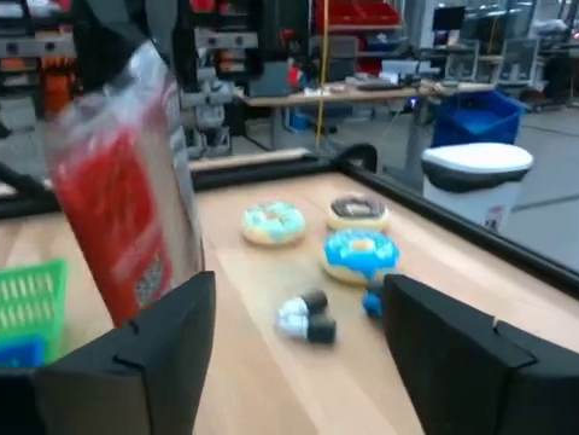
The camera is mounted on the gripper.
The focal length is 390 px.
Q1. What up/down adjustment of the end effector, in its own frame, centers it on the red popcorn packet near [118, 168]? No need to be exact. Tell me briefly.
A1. Move the gripper 1 inch up.

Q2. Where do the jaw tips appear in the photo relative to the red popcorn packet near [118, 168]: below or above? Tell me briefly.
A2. The jaw tips appear below the red popcorn packet near [118, 168] in the photo.

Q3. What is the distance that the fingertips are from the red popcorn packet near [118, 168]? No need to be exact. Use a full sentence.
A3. The fingertips are 3 inches from the red popcorn packet near [118, 168].

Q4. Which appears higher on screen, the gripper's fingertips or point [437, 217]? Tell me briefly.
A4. In the shot, point [437, 217] appears higher than the gripper's fingertips.

